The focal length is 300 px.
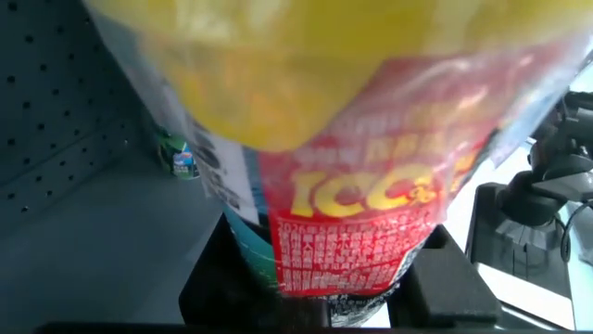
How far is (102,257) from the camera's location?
275 mm

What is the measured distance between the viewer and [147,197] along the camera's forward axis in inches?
12.96

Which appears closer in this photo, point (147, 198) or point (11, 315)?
point (11, 315)

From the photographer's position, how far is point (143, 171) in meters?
0.350

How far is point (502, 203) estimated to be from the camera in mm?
506

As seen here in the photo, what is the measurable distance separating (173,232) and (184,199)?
4.4 cm

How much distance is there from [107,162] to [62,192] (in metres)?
0.053

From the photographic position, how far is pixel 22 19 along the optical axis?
0.208 metres

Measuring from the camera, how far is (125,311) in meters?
0.252

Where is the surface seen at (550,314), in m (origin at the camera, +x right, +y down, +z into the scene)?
(0.350, 0.196, 0.411)

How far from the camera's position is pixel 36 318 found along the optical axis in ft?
0.767

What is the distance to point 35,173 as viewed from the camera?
0.265 m

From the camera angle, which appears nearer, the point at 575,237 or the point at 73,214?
the point at 73,214

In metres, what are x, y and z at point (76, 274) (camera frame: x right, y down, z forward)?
(-0.192, 0.089, 0.260)

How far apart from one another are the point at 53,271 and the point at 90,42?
0.202m

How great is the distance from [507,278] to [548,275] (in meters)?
0.078

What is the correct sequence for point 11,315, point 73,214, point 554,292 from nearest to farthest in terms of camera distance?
point 11,315, point 73,214, point 554,292

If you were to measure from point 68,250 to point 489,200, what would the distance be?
24.10 inches

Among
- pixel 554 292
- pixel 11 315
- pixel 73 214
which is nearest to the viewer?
pixel 11 315

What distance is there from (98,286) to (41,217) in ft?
0.309

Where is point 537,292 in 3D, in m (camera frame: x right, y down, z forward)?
(0.348, 0.174, 0.431)

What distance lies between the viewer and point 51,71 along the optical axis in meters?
0.242

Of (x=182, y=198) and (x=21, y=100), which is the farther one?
(x=182, y=198)
